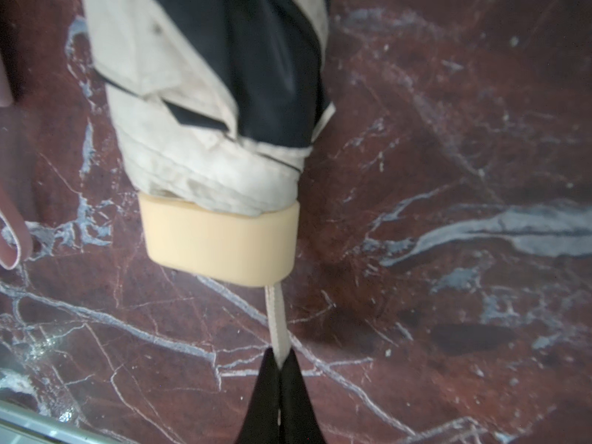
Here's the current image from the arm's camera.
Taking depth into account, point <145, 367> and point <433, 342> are 0.145 m apart.
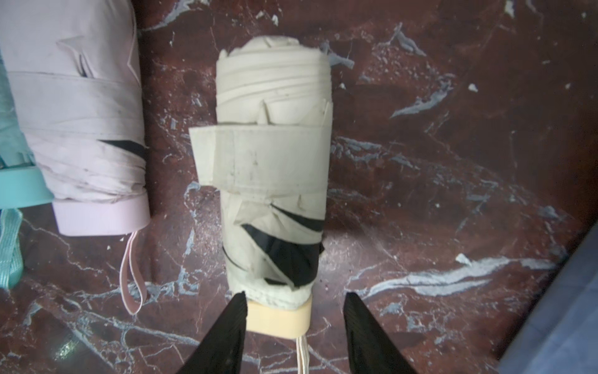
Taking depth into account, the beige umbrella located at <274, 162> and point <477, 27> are 0.136 m apart.
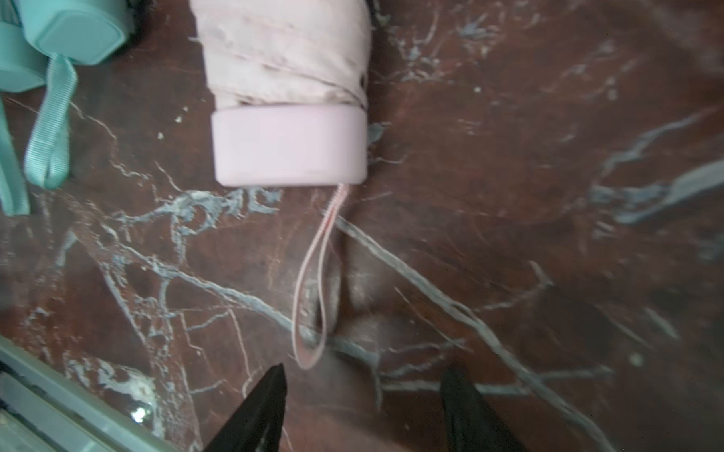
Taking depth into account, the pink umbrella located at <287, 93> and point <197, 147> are 0.078 m apart.
